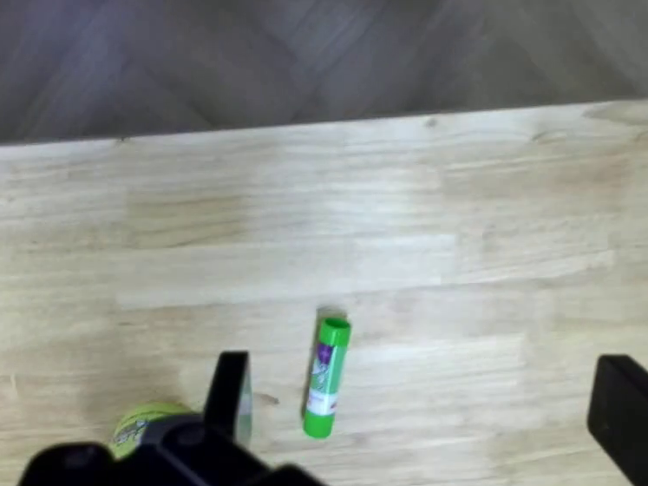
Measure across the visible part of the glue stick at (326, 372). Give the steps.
Physical span ≈ 10.9 cm
Endpoints: (314, 438), (337, 317)
Span in pixels = √((337 - 314)² + (438 - 317)²) = 123 px
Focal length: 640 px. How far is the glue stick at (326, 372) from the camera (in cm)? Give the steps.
Depth = focal length · physical span / span in pixels = 640 · 10.9 / 123 = 56.7 cm
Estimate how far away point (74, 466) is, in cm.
10.5
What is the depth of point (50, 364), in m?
0.538
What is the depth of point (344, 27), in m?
1.098
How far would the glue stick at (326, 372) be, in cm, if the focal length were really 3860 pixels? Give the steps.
Depth = focal length · physical span / span in pixels = 3860 · 10.9 / 123 = 342.1 cm
